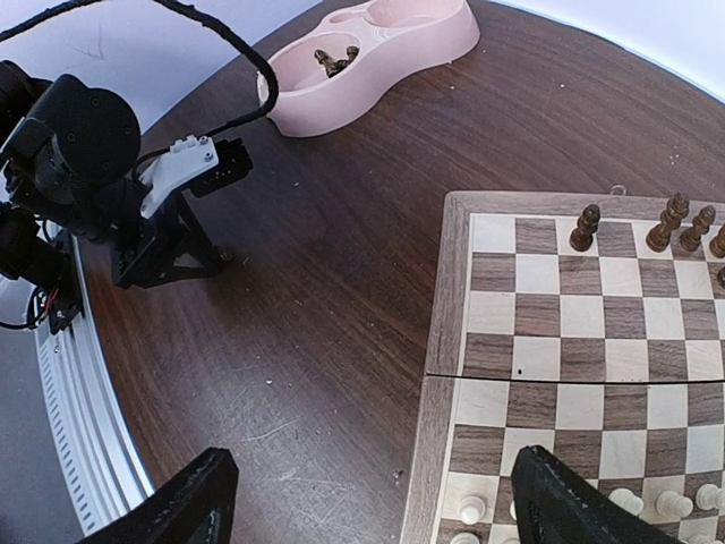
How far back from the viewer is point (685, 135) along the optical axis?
0.280 m

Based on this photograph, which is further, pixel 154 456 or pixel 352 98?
pixel 352 98

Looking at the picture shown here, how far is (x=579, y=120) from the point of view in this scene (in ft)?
1.054

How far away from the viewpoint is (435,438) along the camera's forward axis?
0.214m

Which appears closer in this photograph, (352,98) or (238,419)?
(238,419)

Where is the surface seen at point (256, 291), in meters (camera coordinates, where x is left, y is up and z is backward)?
(0.099, -0.020, -0.330)

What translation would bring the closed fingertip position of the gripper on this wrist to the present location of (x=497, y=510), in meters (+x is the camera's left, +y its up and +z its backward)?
(-0.073, -0.085, -0.092)

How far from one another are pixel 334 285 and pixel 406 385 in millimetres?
102

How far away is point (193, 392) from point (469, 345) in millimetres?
235

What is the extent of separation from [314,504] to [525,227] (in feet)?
0.817

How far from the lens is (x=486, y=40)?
0.416m

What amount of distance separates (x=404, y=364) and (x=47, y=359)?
0.468 metres

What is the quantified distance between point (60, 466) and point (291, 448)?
30.9 cm

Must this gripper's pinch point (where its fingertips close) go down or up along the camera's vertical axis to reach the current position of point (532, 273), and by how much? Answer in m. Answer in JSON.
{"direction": "up", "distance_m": 0.051}

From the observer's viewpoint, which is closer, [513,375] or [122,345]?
[513,375]

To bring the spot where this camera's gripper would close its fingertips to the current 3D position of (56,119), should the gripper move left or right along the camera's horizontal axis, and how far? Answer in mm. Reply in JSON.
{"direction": "left", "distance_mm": 163}

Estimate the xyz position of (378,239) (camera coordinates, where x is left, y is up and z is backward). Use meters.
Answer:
(-0.009, 0.024, -0.320)

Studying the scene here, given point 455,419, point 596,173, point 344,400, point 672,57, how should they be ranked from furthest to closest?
point 672,57
point 596,173
point 344,400
point 455,419

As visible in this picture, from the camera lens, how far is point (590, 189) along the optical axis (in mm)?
286

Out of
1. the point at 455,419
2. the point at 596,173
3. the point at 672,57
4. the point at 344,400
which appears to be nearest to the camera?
the point at 455,419

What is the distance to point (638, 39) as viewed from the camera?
349mm

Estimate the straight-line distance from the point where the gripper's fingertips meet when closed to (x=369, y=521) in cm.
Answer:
17.2

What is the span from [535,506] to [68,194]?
0.865 ft

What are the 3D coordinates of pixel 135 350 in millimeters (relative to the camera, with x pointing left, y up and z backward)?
(240, -84, -341)

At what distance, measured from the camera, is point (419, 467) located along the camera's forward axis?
0.685 ft

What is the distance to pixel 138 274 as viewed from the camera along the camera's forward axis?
271 millimetres

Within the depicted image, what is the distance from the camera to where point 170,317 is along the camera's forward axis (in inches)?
13.61
